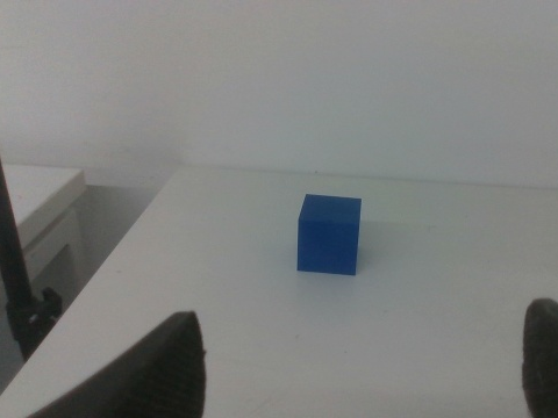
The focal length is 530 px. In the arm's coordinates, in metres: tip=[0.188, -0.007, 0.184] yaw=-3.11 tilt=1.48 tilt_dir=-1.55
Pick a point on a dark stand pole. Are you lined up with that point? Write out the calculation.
Dark stand pole: pixel (4, 251)
Where the gripper would land if lowered straight down: below the picture
Offset right in the picture ≈ -0.274 m
Offset up in the picture ≈ 0.283 m
Picture right, in the arm's axes = (cos(yaw), sin(yaw)) = (cos(-3.11), sin(-3.11)) = (-1.000, -0.032)
Picture up, in the arm's axes = (-sin(yaw), cos(yaw)) = (0.032, -1.000)
Move = offset right · picture right + offset up · picture up = -0.274 · (-1.000, -0.032) + 0.283 · (0.032, -1.000) = (0.283, -0.274) m
New position = tip + move = (0.188, -0.007) + (0.283, -0.274) = (0.471, -0.281) m
Distance to move = √(0.283² + (-0.274)²) = 0.394 m
Lined up (within 0.02 m)? 0.394 ≥ 0.02, so no
